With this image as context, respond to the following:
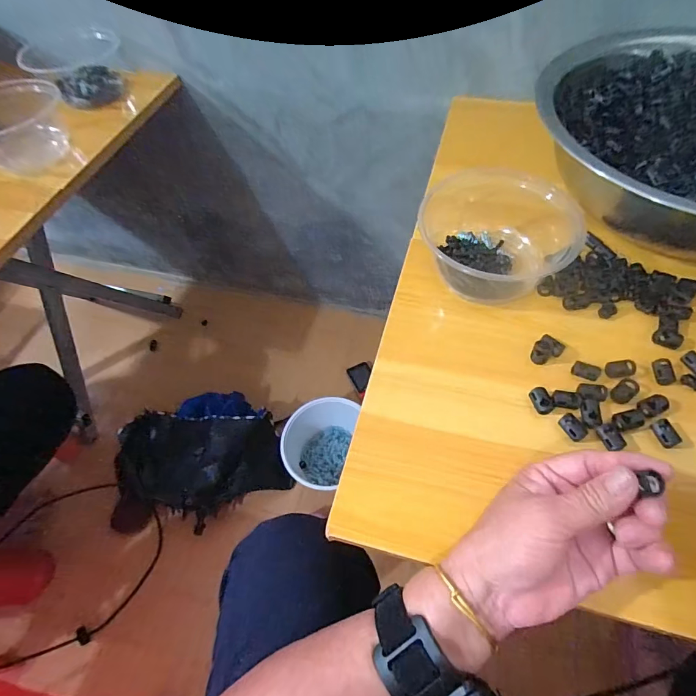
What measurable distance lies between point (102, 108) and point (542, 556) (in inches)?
32.52

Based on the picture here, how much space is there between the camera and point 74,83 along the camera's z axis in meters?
0.66

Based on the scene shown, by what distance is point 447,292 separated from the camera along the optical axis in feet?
1.27

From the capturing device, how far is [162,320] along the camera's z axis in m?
1.06

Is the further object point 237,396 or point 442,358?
point 237,396

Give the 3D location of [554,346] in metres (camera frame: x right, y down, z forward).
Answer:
(0.171, -0.001, 0.336)

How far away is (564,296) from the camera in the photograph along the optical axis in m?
0.37

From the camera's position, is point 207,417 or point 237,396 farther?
point 237,396

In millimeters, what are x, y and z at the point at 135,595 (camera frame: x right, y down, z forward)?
(-374, 439, 735)

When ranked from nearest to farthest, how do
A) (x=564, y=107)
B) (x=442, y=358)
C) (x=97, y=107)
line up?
1. (x=442, y=358)
2. (x=564, y=107)
3. (x=97, y=107)

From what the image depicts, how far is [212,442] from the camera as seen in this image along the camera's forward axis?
73.9 centimetres

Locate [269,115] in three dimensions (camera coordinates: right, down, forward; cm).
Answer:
(-12.9, -38.6, 70.7)

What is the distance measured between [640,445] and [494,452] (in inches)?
4.16

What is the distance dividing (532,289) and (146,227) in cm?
109.0

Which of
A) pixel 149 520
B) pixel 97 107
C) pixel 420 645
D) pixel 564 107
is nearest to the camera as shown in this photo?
pixel 420 645

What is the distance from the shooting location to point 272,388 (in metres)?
0.97

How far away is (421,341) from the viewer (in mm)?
360

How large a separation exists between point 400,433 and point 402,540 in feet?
0.24

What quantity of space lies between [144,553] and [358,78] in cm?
87.4

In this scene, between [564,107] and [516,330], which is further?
[564,107]

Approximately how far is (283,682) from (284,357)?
0.81m

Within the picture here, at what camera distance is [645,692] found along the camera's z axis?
52.9 cm

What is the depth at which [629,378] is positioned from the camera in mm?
317
